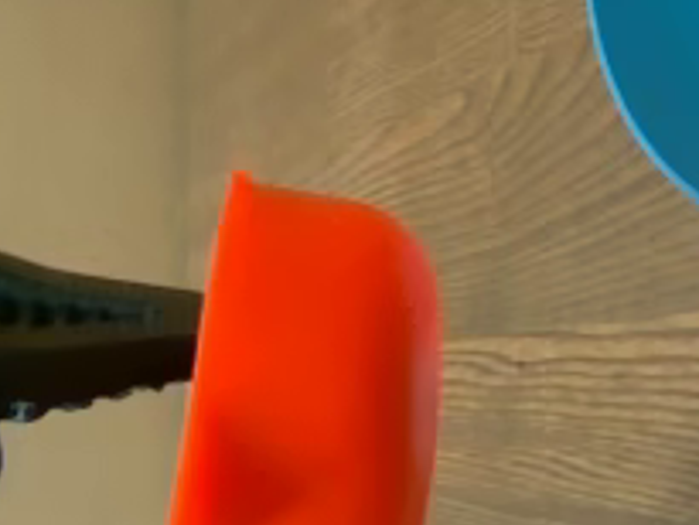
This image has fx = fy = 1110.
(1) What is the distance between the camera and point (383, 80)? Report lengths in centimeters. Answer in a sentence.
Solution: Looking through the camera, point (383, 80) is about 63 centimeters away.
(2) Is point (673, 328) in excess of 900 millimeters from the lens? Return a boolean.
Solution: False
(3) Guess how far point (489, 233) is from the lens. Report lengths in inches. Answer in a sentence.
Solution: Relative to the camera, point (489, 233) sits at a depth of 21 inches.
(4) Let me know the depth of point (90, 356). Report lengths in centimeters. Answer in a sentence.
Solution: Point (90, 356) is at a depth of 14 centimeters.
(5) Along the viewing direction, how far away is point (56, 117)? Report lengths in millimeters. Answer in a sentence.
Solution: The distance between the lens and point (56, 117) is 901 millimeters.
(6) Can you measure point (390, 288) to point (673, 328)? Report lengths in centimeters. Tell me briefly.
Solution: Straight-line distance, point (390, 288) to point (673, 328): 30 centimeters.
